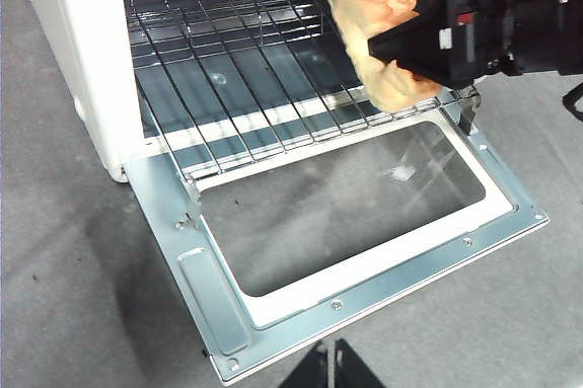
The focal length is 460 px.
Centering the tool tip on the bread calls for a sideways translation of 4.1 cm right.
Looking down the gripper's axis, the fingertips are behind the bread by 23.4 cm.
